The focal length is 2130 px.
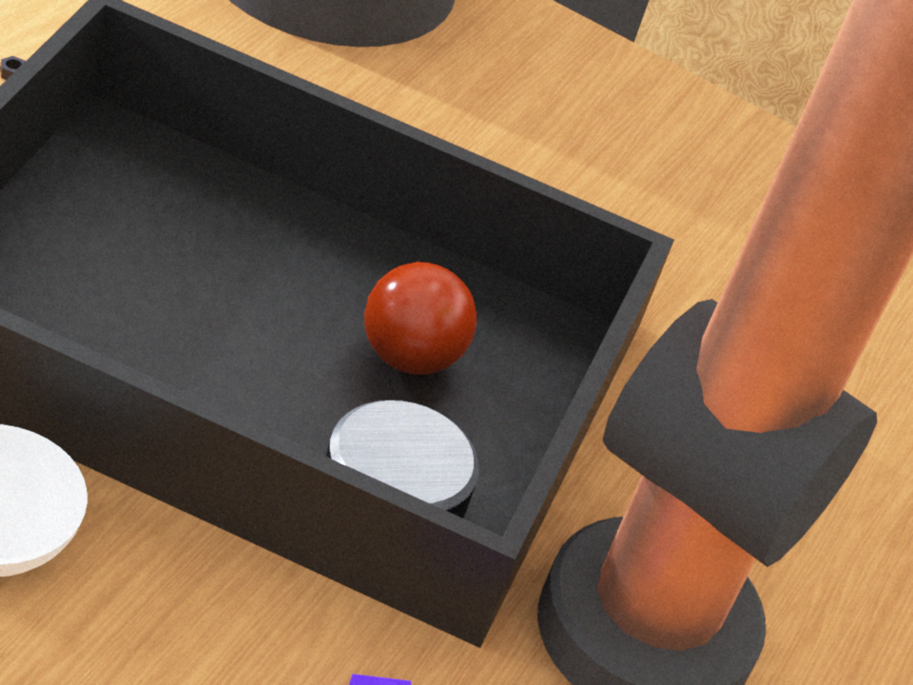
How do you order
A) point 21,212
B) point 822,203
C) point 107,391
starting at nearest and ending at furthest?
point 822,203 < point 107,391 < point 21,212

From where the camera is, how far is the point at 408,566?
1124mm

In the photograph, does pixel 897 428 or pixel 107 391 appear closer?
pixel 107 391

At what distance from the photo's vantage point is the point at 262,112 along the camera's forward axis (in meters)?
1.354

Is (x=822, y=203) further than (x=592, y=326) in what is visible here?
No

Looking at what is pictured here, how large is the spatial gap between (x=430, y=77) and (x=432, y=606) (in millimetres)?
491

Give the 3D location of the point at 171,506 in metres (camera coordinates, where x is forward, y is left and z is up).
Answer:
(1.163, 0.156, -0.090)

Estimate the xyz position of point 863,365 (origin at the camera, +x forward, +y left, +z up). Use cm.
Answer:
(138.7, -26.5, -1.5)

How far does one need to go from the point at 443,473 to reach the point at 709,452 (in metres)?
0.201

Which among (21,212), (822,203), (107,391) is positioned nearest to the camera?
(822,203)

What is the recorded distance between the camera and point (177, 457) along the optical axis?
1138 mm

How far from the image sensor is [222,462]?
1.128 m

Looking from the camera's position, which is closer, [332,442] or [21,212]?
[332,442]

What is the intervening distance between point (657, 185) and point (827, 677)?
1.370 ft

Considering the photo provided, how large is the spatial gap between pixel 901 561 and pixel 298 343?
38.2 cm

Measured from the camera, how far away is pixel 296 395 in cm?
124.2

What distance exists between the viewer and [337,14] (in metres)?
1.484

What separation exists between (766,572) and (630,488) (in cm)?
9.3

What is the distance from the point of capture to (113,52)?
1368mm

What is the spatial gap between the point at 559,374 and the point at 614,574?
212 mm

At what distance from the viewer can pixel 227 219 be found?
1.338 m

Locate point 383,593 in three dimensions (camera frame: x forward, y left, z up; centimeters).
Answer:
(114.4, 3.9, -13.5)

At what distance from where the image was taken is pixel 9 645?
1072 mm
